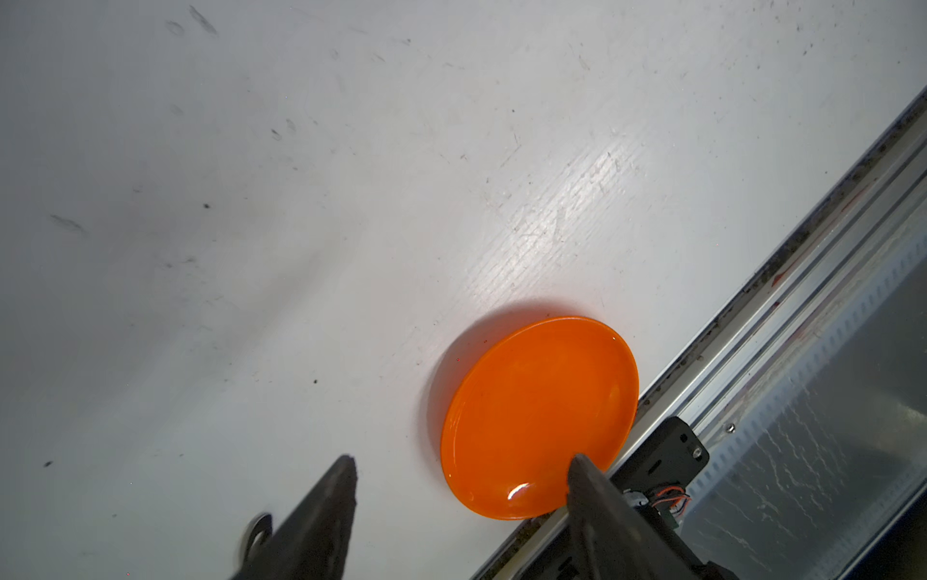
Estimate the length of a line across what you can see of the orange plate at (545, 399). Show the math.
Real size ≈ 14.9 cm
Edges: (452, 490), (625, 343)
Size in pixels = √((625 - 452)² + (490 - 343)²) = 227 px
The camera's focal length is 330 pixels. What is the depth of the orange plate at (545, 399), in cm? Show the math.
Depth = focal length · real size / size in pixels = 330 · 14.9 / 227 = 21.7 cm
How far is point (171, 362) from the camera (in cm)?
16.3
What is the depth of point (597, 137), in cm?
19.6
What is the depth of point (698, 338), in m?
0.276
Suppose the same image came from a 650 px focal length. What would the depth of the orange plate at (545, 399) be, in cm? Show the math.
Depth = focal length · real size / size in pixels = 650 · 14.9 / 227 = 42.7 cm
